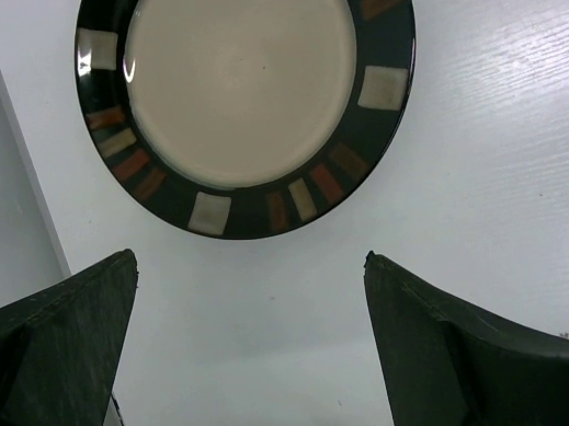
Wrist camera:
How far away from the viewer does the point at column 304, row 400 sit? Approximately 314 mm.
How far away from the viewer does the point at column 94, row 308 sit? Approximately 112 mm.
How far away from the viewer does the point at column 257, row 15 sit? Approximately 271 mm.
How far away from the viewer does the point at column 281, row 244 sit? Approximately 296 mm.
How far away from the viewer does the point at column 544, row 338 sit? Approximately 78 mm.
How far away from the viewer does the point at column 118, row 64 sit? Approximately 292 mm.
